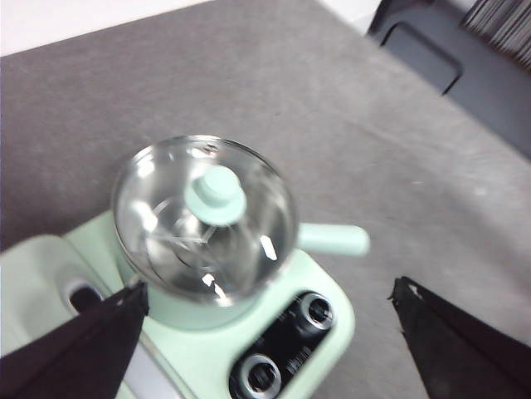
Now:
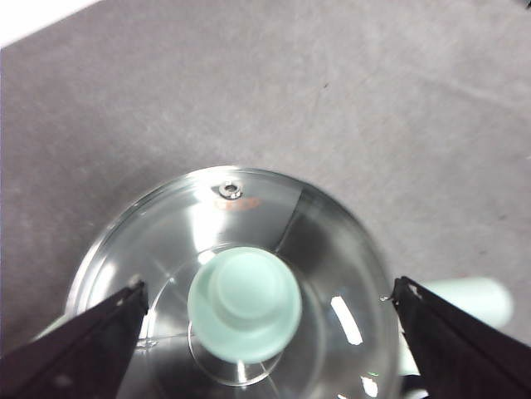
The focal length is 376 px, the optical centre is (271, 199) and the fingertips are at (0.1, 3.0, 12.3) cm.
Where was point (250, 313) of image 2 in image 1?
[220, 194]
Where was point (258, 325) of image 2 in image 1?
[222, 205]
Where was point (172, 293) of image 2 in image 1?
[165, 213]
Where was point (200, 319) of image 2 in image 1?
[192, 200]
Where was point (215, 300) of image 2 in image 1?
[203, 187]
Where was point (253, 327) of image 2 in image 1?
[219, 206]
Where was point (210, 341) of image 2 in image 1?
[197, 211]
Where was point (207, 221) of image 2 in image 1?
[193, 169]
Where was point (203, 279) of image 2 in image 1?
[195, 183]
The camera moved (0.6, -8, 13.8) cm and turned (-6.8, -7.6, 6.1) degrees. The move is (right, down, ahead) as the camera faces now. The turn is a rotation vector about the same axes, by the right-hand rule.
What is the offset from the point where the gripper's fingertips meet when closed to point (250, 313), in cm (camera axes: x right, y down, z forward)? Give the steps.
Same point in image 1: (220, 194)
Lens distortion: small
With the camera's turn undone = (220, 194) rotated by (6.8, 7.6, -6.1) degrees = (267, 152)
Disparity in y = 152 - 313 = -161 px
Pixels from centre = 152 - 199 = -47 px
Depth = (focal length * move down - pixels from centre * move ahead) / disparity = (376 * (-8) - (-47) * 13.8) / (-161) = (-3008 - (-648.6)) / (-161) = -2359.4 / (-161) = 14.7 cm
Right of the camera = (x - centre x) * depth / focal length = (250 - 271) * 14.7 / 376 = -0.8 cm
Down from the camera = (y - centre y) * depth / focal length = (313 - 199) * 14.7 / 376 = 4.5 cm
Offset = (right, down, depth) - fingertips = (-0.8, 4.5, 14.7) - (0.1, 3.0, 12.3) = (-0.9, 1.5, 2.4) cm
Is that point where the fingertips would close? no
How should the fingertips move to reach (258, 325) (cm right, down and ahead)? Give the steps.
Same point in image 1: (222, 205)
Lens distortion: small
With the camera's turn undone = (222, 205) rotated by (6.8, 7.6, -6.1) degrees = (271, 163)
Disparity in y = 163 - 325 = -162 px
Pixels from centre = 163 - 199 = -36 px
Depth = (focal length * move down - pixels from centre * move ahead) / disparity = (376 * (-8) - (-36) * 13.8) / (-162) = (-3008 - (-496.8)) / (-162) = -2511.2 / (-162) = 15.5 cm
Right of the camera = (x - centre x) * depth / focal length = (258 - 271) * 15.5 / 376 = -0.5 cm
Down from the camera = (y - centre y) * depth / focal length = (325 - 199) * 15.5 / 376 = 5.2 cm
Offset = (right, down, depth) - fingertips = (-0.5, 5.2, 15.5) - (0.1, 3.0, 12.3) = (-0.6, 2.2, 3.2) cm
Is that point where the fingertips would close? no
